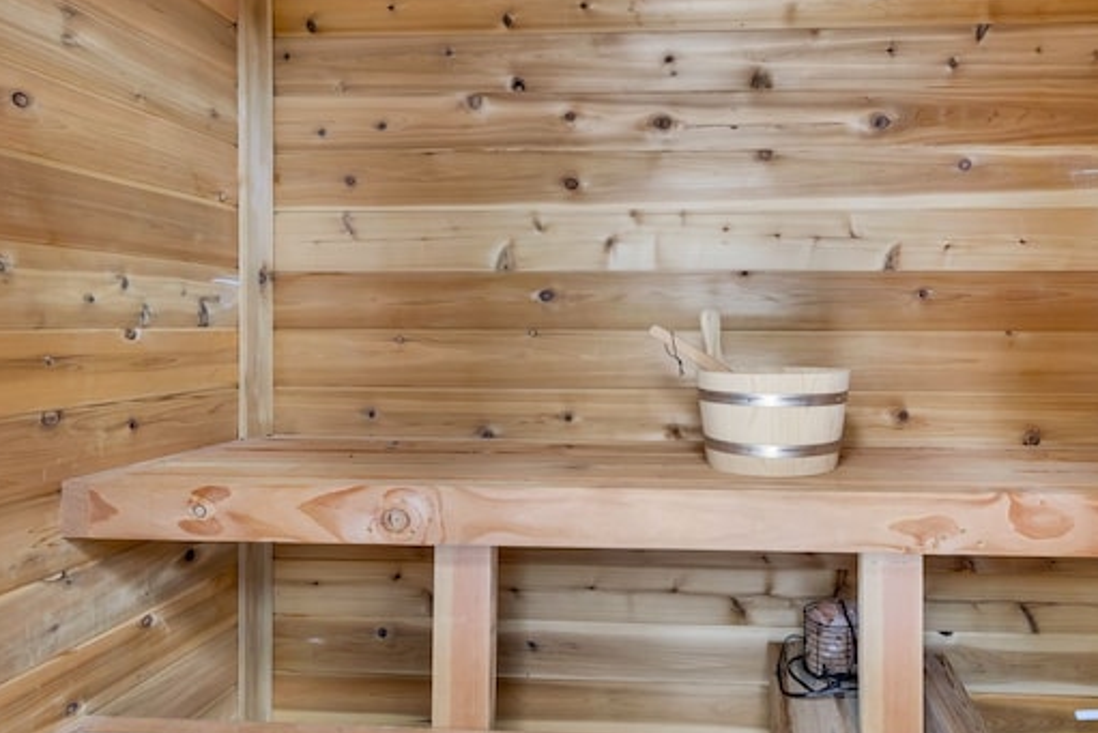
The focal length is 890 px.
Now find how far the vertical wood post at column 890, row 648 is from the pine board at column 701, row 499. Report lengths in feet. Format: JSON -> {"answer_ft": 1.2}
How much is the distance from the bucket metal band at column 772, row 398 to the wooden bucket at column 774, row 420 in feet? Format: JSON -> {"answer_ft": 0.1}
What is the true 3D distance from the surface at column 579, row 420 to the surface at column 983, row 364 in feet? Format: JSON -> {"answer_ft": 2.7}
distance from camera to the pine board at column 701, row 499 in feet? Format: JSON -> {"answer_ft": 4.4}
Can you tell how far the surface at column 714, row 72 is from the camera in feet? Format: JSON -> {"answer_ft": 6.0}
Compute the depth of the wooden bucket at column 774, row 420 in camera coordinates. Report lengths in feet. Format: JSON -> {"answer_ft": 4.7}
